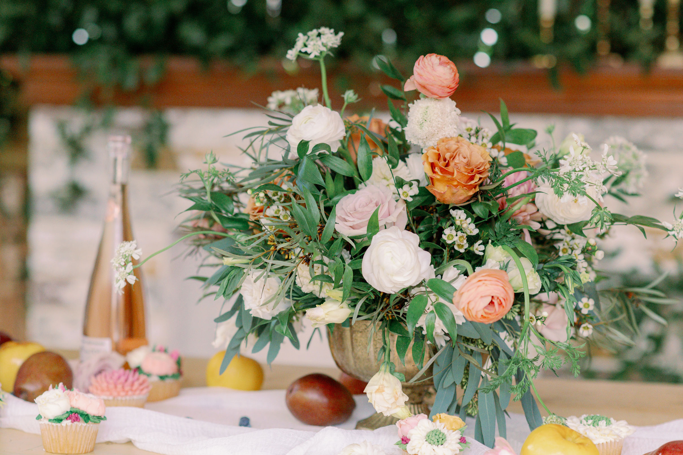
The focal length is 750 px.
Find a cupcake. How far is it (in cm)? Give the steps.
Position in the image: (69, 420)
Opposite edges: (51, 386), (86, 453)
Size in the image = √((86 - 51)² + (453 - 386)²) = 76 px
Physical size ≈ 7.8 cm
Depth = focal length · physical size / size in the image = 750 · 7.8 / 76 = 77.0 cm
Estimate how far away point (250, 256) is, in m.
0.76
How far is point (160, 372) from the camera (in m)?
0.98
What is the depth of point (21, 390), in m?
0.88
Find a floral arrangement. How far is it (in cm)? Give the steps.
Position in the image: (418, 237)
Opposite edges: (184, 192), (664, 299)
Size in the image = √((664 - 184)² + (299 - 192)²) = 492 px
Physical size ≈ 49.9 cm
Depth = focal length · physical size / size in the image = 750 · 49.9 / 492 = 76.1 cm
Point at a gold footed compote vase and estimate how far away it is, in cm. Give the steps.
Position in the image: (367, 364)
Opposite edges: (335, 325), (428, 413)
Size in the image = √((428 - 335)² + (413 - 325)²) = 128 px
Physical size ≈ 14.2 cm
Depth = focal length · physical size / size in the image = 750 · 14.2 / 128 = 83.2 cm
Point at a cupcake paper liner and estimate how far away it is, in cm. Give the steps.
Position in the image: (69, 437)
Opposite edges: (42, 437), (96, 438)
Size in the image = √((96 - 42)² + (438 - 437)²) = 54 px
Physical size ≈ 5.6 cm
Depth = focal length · physical size / size in the image = 750 · 5.6 / 54 = 77.8 cm
